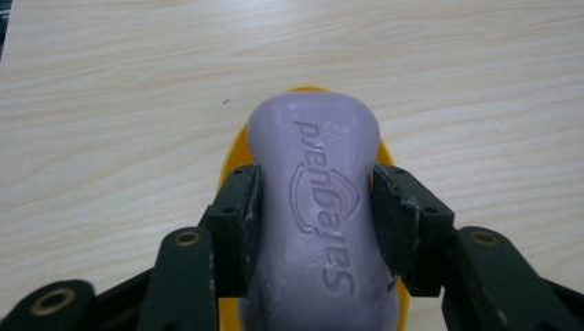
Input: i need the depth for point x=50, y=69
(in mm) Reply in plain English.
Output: 206 millimetres, roughly.
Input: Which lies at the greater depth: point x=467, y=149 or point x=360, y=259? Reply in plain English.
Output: It would be point x=467, y=149.
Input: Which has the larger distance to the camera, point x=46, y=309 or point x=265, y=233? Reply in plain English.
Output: Point x=265, y=233 sits farther back.
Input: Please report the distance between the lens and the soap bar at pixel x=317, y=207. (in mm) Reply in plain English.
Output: 86 millimetres.
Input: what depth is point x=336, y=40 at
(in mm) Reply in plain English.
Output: 213 millimetres.
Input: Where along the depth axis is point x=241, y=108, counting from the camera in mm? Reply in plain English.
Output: About 196 millimetres.
